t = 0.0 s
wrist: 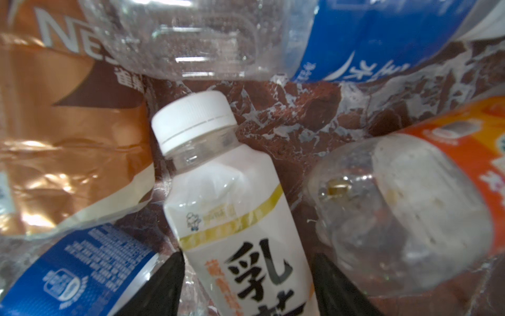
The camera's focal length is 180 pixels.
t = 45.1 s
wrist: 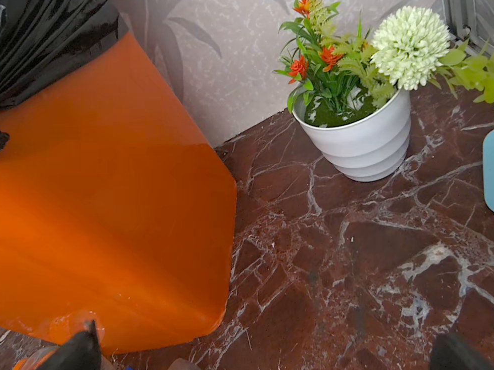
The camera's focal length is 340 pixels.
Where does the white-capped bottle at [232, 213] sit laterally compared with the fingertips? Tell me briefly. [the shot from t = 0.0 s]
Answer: Roughly 0.5 centimetres left for the white-capped bottle at [232, 213].
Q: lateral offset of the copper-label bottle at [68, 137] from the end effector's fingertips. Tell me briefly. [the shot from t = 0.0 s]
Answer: Just about 6.4 centimetres left.
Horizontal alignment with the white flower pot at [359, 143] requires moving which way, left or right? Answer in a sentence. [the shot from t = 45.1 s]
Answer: The answer is right.
